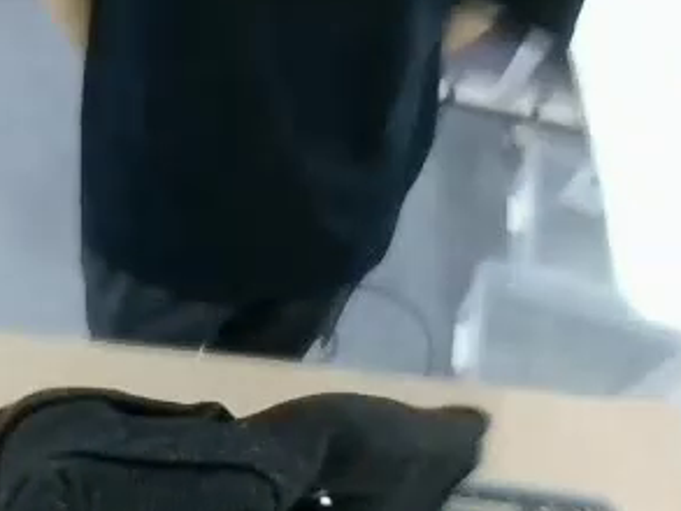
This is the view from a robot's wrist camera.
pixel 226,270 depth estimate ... 842 mm.
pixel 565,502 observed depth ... 615 mm.
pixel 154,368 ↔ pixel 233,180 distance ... 180 mm.
